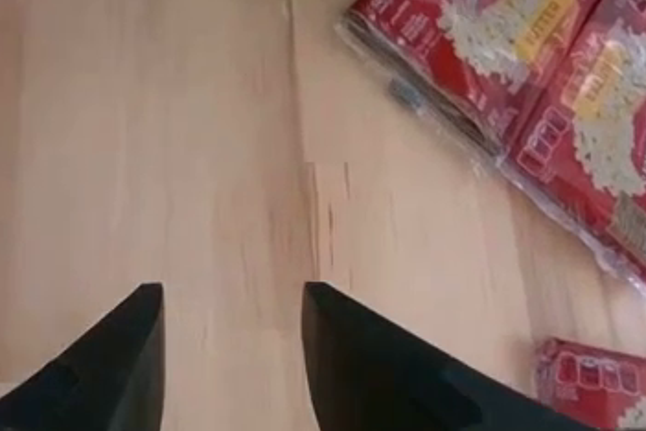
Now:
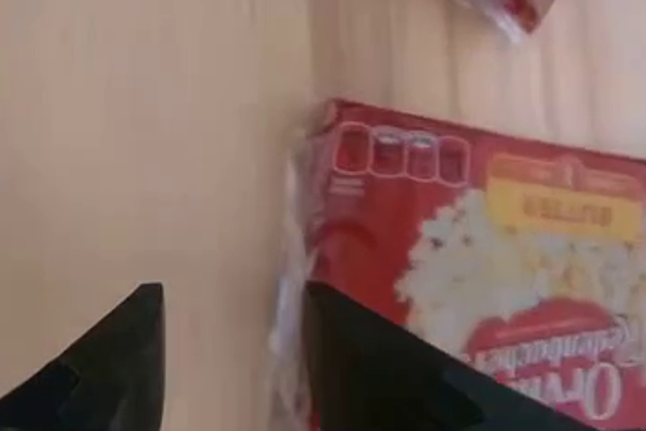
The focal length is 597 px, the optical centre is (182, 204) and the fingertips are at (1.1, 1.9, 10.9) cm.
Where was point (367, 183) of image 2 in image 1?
[578, 391]
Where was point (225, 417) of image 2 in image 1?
out of view
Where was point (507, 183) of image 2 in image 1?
out of view
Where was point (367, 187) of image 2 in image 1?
[579, 394]
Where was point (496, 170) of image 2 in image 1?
out of view
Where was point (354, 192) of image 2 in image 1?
[571, 397]
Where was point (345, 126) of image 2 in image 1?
[562, 355]
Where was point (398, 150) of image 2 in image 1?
[595, 371]
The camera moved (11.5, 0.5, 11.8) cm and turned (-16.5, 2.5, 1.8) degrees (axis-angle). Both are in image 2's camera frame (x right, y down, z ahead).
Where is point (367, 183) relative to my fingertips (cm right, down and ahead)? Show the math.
Match in image 1: (578, 391)
Lens distortion: small
Without the rotation = (578, 391) rotated by (16.5, -2.5, -1.8) degrees = (529, 200)
Parallax in x = 529 - 367 = 162 px
Pixels from centre = 529 - 182 = 347 px
Depth = (focal length · move right - pixels from centre · move ahead) / parallax = (597 · 11.5 - 347 · 11.8) / 162 = (6865.5 - 4094.6) / 162 = 2770.9 / 162 = 17.1 cm
Right of the camera = (x - centre x) · depth / focal length = (367 - 182) · 17.1 / 597 = 5.3 cm
Down from the camera = (y - centre y) · depth / focal length = (183 - 204) · 17.1 / 597 = -0.6 cm
Offset = (right, down, depth) - fingertips = (5.3, -0.6, 17.1) - (1.1, 1.9, 10.9) = (4.2, -2.5, 6.2) cm
Would the fingertips close on that exact spot? no
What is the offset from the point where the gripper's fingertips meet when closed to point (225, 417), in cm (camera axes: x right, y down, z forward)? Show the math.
Match in image 1: out of view, so can't triangulate
Depth ≈ 16.0 cm
Right of the camera = (x - centre x) · depth / focal length = (225 - 182) · 16.0 / 597 = 1.2 cm
Down from the camera = (y - centre y) · depth / focal length = (417 - 204) · 16.0 / 597 = 5.7 cm
Offset = (right, down, depth) - fingertips = (1.2, 5.7, 16.0) - (1.1, 1.9, 10.9) = (0.1, 3.8, 5.1) cm
Would the fingertips close on that exact spot? no
